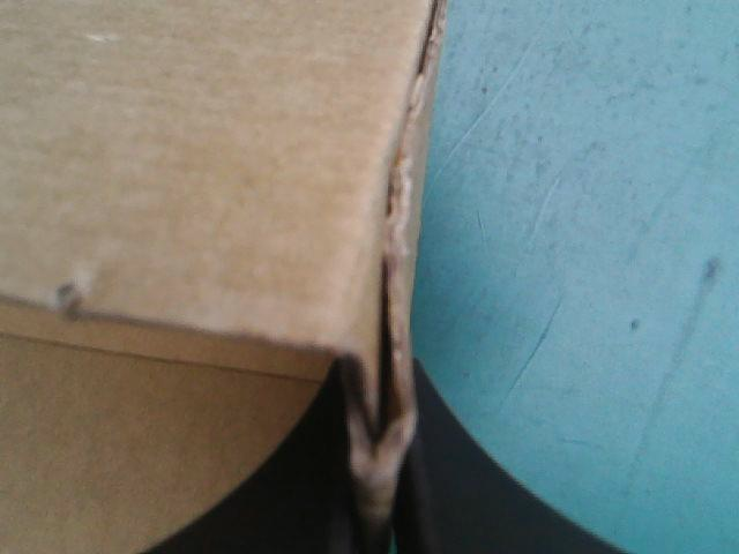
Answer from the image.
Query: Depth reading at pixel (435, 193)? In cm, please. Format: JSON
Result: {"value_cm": 24.2}
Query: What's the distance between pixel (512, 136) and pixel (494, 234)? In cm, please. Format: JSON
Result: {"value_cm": 4.1}
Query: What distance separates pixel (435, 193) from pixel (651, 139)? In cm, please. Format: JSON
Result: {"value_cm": 8.8}
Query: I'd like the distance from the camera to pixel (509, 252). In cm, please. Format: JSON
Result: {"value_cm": 24.0}
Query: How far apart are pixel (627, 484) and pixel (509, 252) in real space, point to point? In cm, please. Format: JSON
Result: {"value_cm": 10.8}
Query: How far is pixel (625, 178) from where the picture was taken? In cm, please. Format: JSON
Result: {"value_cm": 23.3}
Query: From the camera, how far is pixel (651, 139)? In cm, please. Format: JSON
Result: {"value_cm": 23.1}
